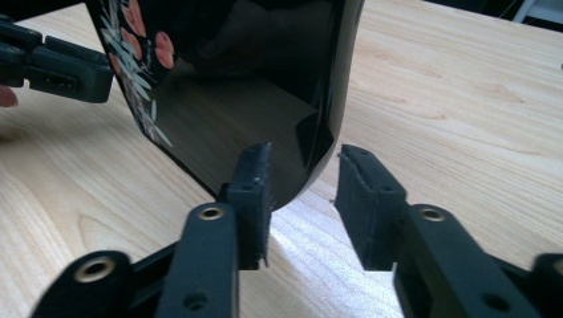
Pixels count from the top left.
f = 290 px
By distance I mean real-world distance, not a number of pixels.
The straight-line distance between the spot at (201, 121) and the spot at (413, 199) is 13.1 cm.
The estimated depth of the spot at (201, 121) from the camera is 13.6 cm.
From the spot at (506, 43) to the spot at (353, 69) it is 18.3 cm.
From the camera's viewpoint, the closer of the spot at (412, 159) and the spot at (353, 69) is the spot at (412, 159).
